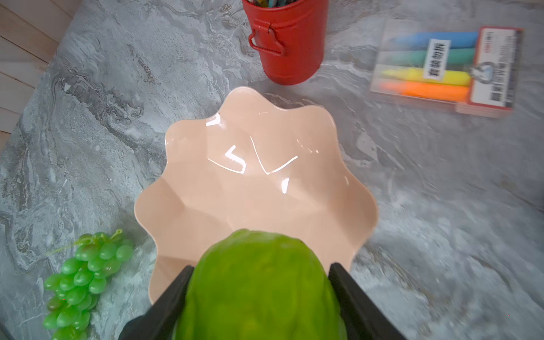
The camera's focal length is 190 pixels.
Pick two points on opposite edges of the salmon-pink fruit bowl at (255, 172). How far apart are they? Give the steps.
Real size ≈ 23.9 cm
Edges: (135, 205), (347, 169)
Size in pixels = √((347 - 135)² + (205 - 169)²) = 215 px
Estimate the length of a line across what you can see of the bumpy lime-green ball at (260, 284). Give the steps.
Real size ≈ 5.8 cm
Edges: (189, 284), (330, 284)
Size in pixels = 330 - 189 = 141 px
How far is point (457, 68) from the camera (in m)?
0.21
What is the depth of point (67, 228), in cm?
33.4
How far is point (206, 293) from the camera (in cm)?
6.8
